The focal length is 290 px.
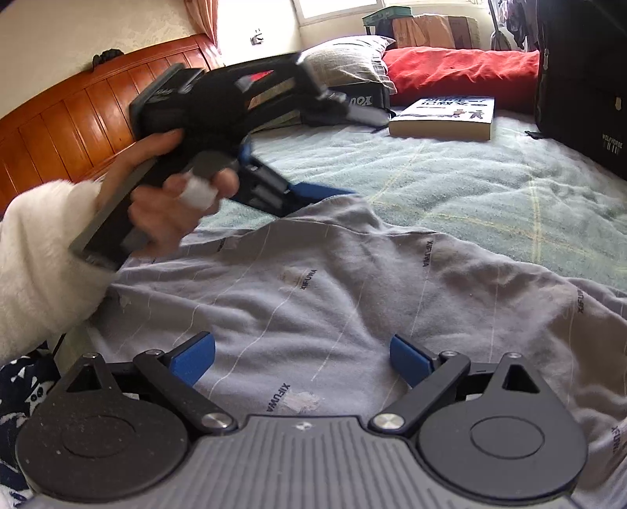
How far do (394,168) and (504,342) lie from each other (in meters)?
0.257

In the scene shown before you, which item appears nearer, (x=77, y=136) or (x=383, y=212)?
(x=383, y=212)

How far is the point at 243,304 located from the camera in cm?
20.4

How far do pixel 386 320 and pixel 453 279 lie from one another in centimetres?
5.2

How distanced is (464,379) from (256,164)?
0.216 m

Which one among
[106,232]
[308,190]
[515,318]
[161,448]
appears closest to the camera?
[161,448]

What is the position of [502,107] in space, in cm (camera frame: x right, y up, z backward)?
(46.3, 37.9, -48.5)

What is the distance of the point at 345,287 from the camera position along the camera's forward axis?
0.191m

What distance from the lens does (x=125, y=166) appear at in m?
0.181

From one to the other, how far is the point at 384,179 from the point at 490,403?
287 millimetres

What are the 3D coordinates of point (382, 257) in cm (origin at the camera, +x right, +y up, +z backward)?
(5.5, 0.8, -20.1)

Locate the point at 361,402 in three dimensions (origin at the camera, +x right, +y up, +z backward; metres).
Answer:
(0.028, -0.065, -0.130)

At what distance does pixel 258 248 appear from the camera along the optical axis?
251 mm

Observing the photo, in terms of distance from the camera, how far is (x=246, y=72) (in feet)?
0.488

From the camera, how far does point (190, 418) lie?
0.057 metres

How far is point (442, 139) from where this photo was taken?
389 mm

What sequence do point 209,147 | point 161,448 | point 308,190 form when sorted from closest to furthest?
point 161,448 < point 209,147 < point 308,190

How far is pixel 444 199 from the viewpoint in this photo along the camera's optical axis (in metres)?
0.250

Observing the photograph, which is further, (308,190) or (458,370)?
(308,190)

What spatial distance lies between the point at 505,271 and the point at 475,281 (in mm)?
22

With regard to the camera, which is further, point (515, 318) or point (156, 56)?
point (156, 56)

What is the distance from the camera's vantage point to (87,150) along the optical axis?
95.9 centimetres

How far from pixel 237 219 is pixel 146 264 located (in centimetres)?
11.5
